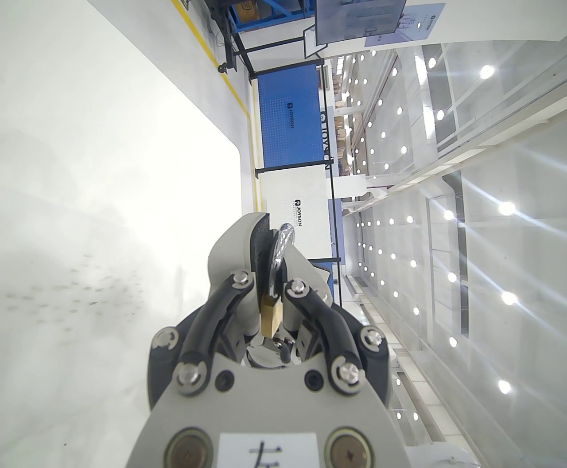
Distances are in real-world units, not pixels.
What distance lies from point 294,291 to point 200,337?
0.04 m

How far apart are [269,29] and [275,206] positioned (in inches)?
85.58

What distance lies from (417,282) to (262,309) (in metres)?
6.04

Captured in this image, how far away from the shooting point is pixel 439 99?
3771 mm

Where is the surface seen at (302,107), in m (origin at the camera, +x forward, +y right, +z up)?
(2.966, 0.378, 1.798)

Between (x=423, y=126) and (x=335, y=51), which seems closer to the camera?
(x=335, y=51)

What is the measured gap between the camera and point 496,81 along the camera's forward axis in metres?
2.73

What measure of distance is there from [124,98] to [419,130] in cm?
538.7

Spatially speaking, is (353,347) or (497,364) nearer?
(353,347)

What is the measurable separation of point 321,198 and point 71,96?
2.94 m

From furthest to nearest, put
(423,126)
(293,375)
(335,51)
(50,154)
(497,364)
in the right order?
1. (423,126)
2. (497,364)
3. (335,51)
4. (50,154)
5. (293,375)

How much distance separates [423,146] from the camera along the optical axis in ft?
13.69

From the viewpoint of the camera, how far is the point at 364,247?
6688 mm

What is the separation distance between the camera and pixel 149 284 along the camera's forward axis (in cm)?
29.5

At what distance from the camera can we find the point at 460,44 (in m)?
3.13

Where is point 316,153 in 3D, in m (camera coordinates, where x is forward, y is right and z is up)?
(2.975, 0.575, 1.131)

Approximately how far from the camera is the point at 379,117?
5.50 m

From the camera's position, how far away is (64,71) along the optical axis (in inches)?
7.32

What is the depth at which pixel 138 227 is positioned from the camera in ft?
0.92

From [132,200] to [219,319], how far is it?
26.7 cm

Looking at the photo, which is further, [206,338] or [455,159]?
[455,159]

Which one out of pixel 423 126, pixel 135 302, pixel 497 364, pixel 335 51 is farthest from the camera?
pixel 423 126

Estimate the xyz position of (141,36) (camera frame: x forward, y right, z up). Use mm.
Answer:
(1093, -751, 1108)
